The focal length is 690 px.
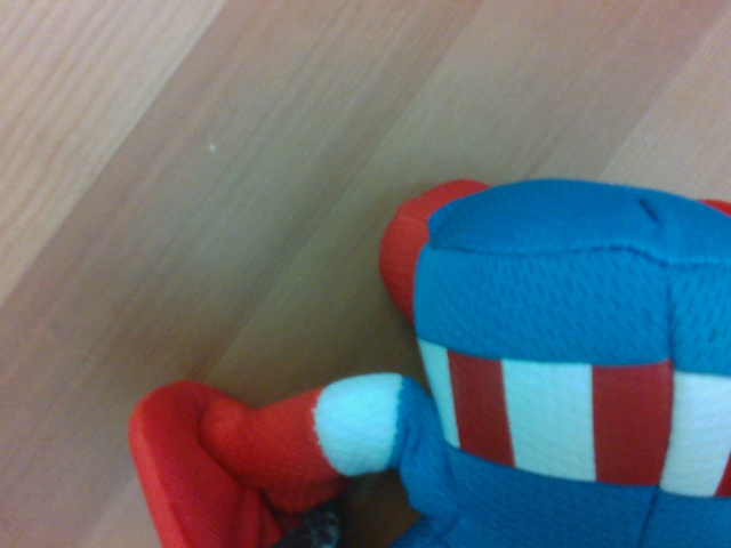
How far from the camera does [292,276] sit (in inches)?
8.42

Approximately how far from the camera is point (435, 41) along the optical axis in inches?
8.29

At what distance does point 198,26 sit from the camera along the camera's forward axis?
204 millimetres

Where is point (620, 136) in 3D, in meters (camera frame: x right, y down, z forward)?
(0.080, -0.041, 0.220)

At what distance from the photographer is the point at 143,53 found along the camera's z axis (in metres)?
0.204

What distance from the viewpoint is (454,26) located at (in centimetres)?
21.1

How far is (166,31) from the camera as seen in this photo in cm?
20.4

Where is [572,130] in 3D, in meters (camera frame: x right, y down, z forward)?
(0.064, -0.043, 0.218)

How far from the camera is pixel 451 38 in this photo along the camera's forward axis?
21.1cm

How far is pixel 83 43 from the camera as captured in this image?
0.664 ft

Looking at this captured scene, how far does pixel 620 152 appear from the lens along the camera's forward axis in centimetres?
22.0

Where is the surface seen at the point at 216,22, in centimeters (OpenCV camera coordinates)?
(-4.4, -7.2, 20.5)
